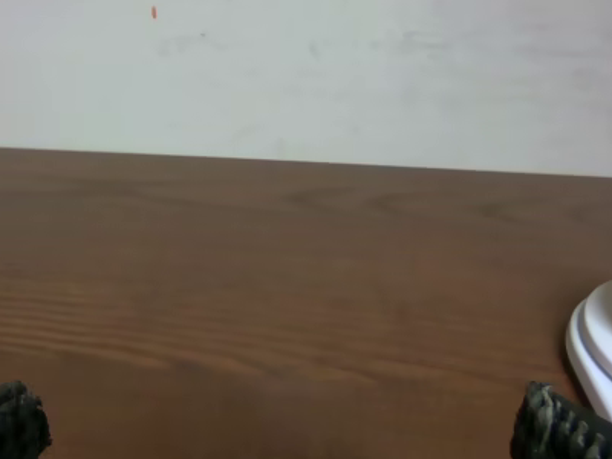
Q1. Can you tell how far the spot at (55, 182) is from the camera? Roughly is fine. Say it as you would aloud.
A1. Fifty-four centimetres.

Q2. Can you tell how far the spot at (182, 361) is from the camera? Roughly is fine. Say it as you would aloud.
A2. Thirty-two centimetres.

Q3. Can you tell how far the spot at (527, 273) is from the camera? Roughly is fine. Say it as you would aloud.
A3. Forty-two centimetres.

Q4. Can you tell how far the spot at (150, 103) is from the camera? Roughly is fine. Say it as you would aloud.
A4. Fifty-nine centimetres.

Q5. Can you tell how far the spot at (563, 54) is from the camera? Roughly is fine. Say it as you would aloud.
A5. Fifty-five centimetres.

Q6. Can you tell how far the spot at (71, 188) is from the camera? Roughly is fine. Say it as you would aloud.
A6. Fifty-three centimetres.

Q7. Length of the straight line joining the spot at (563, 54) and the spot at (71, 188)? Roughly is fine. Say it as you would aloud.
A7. Fifty-five centimetres.

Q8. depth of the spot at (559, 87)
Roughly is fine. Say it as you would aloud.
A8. Fifty-six centimetres.

